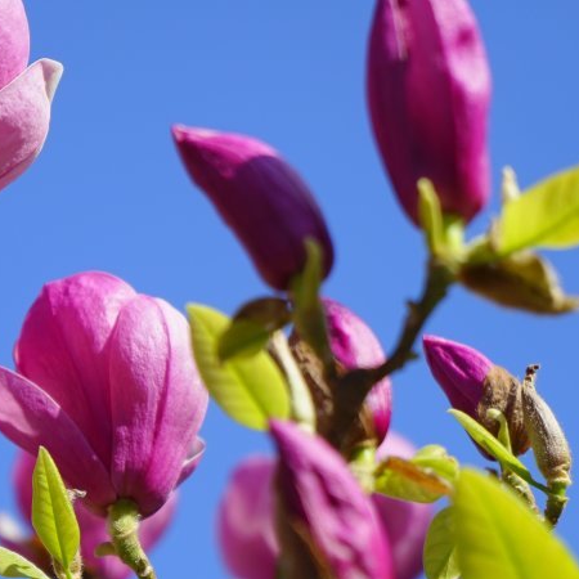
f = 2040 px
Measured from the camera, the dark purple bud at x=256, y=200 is 17.8 inches away.
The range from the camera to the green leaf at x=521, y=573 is 16.7 inches.
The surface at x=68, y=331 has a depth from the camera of 22.2 inches.
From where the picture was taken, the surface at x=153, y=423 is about 22.1 inches away.
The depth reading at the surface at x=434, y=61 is 17.1 inches.
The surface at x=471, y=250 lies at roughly 17.1 inches from the camera.
